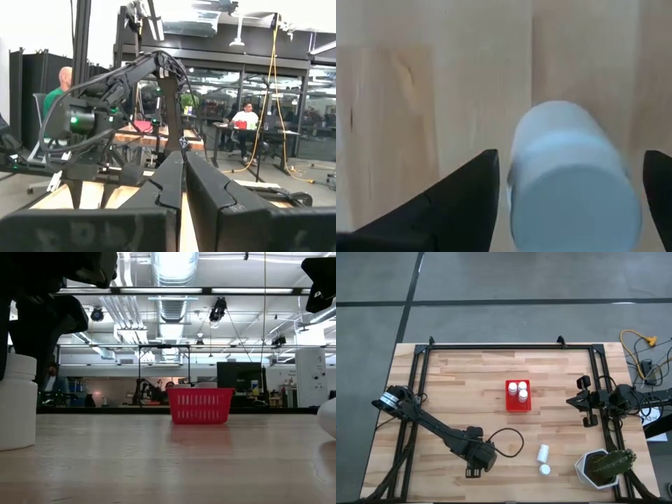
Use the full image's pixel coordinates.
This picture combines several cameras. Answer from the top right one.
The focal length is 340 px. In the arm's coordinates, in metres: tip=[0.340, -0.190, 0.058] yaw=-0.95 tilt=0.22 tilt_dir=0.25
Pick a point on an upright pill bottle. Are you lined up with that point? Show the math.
Upright pill bottle: at (573, 188)
Going straight down, the gripper lands at: (573, 164)
Offset right in the image ≈ -0.004 m
Offset up in the image ≈ 0.000 m
Image right, in the arm's axes = (cos(yaw), sin(yaw)) = (cos(-0.95), sin(-0.95)) = (0.582, -0.813)
Image up, in the arm's axes = (-sin(yaw), cos(yaw)) = (0.813, 0.582)
Move = offset right × image right + offset up × image up = -0.004 × (0.582, -0.813) + 0.000 × (0.813, 0.582) = (-0.002, 0.003) m
Goal = tip + move = (0.340, -0.190) + (-0.002, 0.003) = (0.338, -0.187) m
Length of the move = √((-0.002)² + 0.003²) = 0.004 m
Lined up (within 0.02 m)? 0.004 < 0.02, so yes
